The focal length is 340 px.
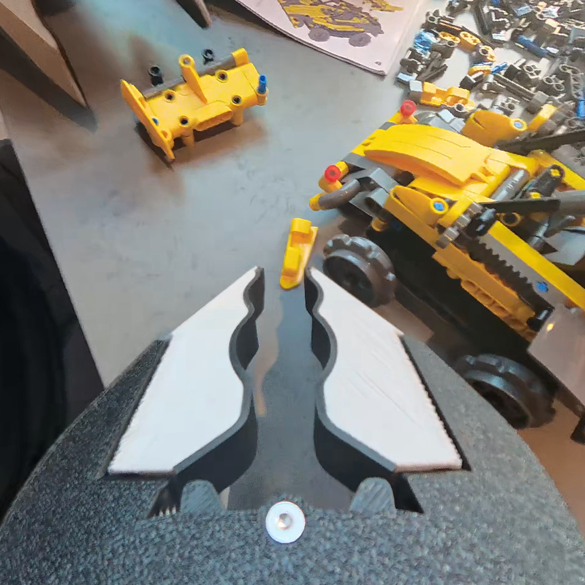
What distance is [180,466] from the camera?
0.201ft

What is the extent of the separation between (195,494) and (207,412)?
0.018m

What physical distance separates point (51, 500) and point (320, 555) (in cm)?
4.6

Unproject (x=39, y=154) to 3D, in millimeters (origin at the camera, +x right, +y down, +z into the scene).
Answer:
(-140, -75, 187)

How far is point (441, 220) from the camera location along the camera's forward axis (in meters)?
0.125

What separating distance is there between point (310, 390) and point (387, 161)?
0.115 meters

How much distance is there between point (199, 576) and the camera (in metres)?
0.044

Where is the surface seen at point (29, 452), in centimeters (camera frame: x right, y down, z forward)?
(-14.7, 9.0, 18.2)

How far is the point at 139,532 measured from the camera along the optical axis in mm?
48

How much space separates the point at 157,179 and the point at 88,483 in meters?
0.168

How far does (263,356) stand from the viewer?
0.161 metres

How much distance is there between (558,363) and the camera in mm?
109

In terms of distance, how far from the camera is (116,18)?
23.1 centimetres

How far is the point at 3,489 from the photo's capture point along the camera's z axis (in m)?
0.167

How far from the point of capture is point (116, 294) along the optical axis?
0.163 m

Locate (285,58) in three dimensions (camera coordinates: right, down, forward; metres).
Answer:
(-0.005, -0.157, 0.235)

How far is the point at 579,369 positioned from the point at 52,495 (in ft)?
0.479
